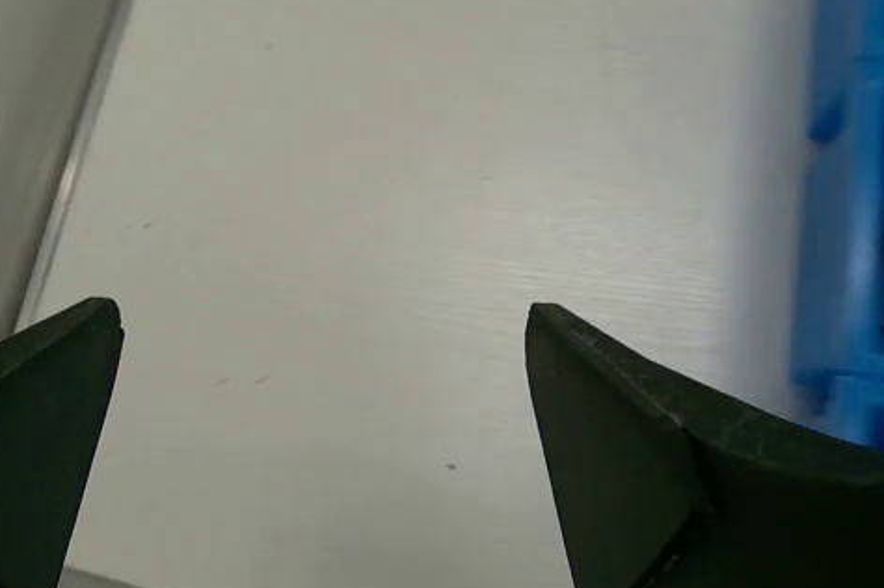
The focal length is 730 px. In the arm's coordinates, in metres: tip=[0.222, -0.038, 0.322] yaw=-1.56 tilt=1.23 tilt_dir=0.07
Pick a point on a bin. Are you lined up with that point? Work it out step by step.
Bin: pixel (883, 136)
Going straight down, the gripper lands at: (430, 436)
Error right in the image: about 0.221 m
Error up in the image: about 0.121 m
Image right, in the arm's axes = (cos(yaw), sin(yaw)) = (cos(-1.56), sin(-1.56)) = (0.011, -1.000)
Image up, in the arm's axes = (-sin(yaw), cos(yaw)) = (1.000, 0.011)
Move = error right * image right + error up * image up = 0.221 * (0.011, -1.000) + 0.121 * (1.000, 0.011) = (0.123, -0.220) m
New position = tip + move = (0.222, -0.038) + (0.123, -0.220) = (0.345, -0.258) m
Distance to move = sqrt(0.123^2 + (-0.220)^2) = 0.252 m
Lined up (within 0.02 m)? 0.252 >= 0.02, so no
